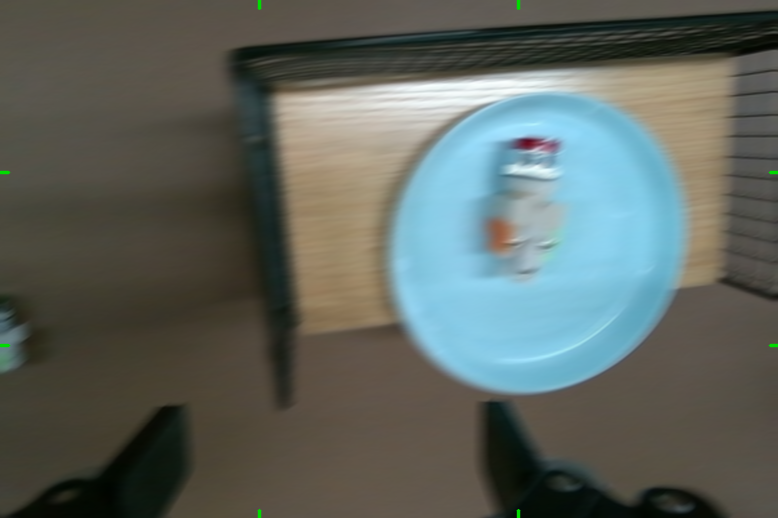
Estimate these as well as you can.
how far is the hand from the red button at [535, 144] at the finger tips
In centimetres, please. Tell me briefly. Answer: 21 cm from the fingertips.
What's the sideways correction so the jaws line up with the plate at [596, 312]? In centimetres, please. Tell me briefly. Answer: Should be 16 cm right.
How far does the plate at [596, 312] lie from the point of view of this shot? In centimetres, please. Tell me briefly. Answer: About 34 cm from the camera.
